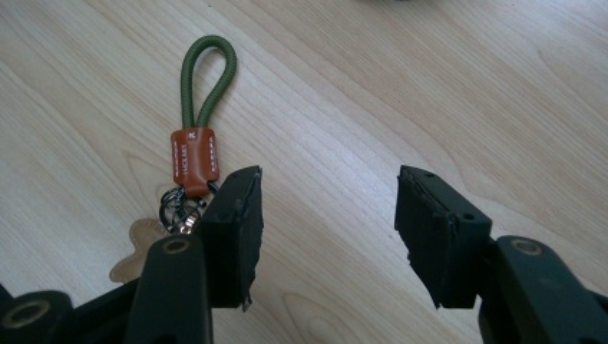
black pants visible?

Nope

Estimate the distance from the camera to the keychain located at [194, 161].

~7.1 inches

